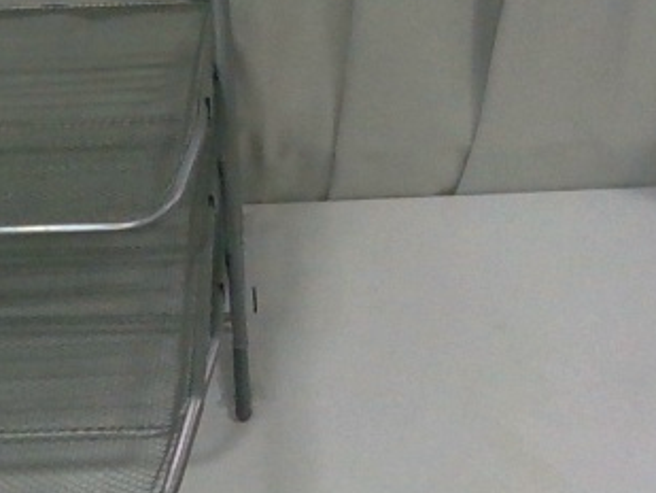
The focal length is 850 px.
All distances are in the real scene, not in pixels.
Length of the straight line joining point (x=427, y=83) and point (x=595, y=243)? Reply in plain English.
Straight-line distance, point (x=427, y=83) to point (x=595, y=243): 188 millimetres.
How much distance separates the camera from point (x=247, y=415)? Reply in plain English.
Seen from the camera, point (x=247, y=415) lies at a depth of 507 millimetres.
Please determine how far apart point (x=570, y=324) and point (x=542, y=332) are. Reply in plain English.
The actual distance between point (x=570, y=324) and point (x=542, y=332) is close to 24 millimetres.
